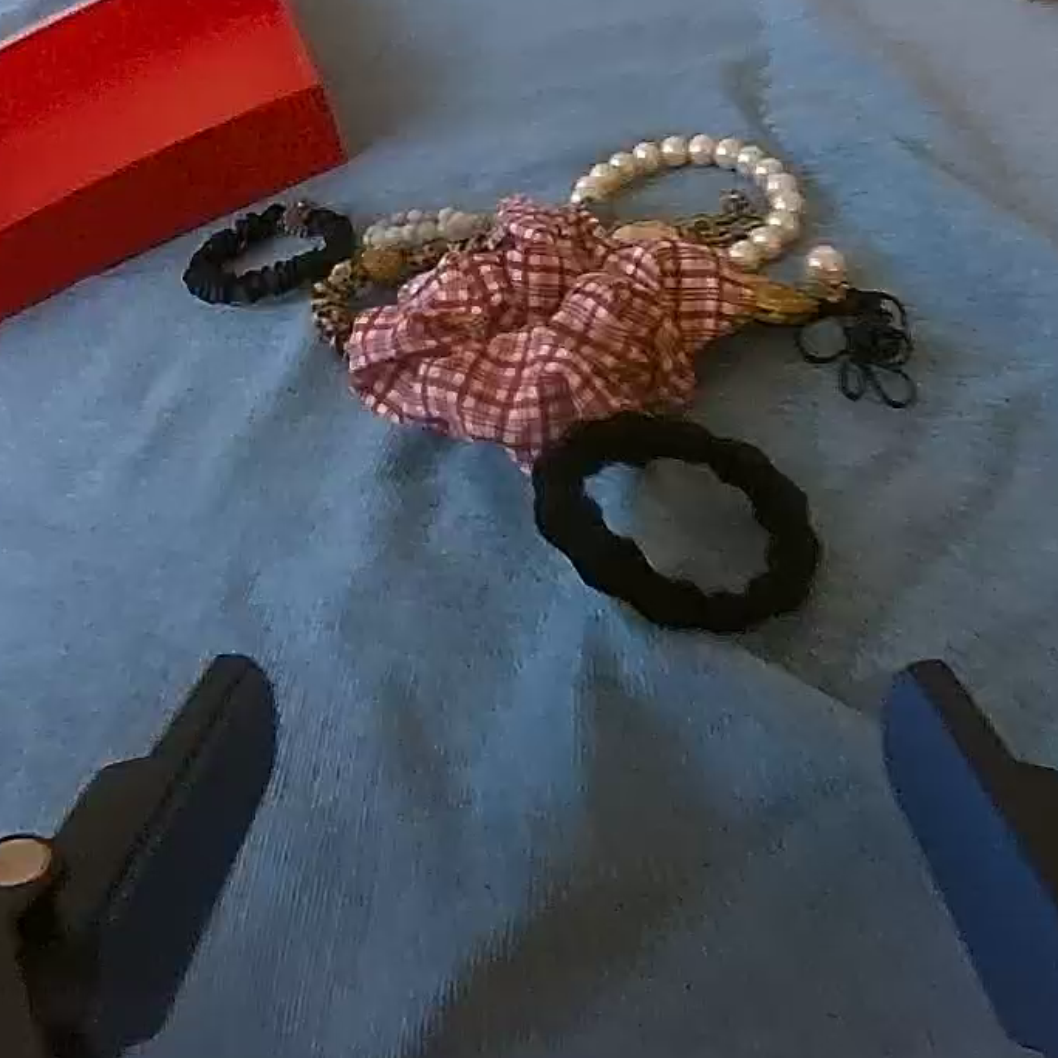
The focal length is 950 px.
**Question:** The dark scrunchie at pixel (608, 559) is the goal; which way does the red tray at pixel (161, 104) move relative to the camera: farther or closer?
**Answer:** closer

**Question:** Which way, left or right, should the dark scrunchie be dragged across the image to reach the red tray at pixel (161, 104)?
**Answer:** left

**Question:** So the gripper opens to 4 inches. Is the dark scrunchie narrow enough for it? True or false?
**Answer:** True

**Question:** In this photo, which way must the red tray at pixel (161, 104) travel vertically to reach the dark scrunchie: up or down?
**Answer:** down

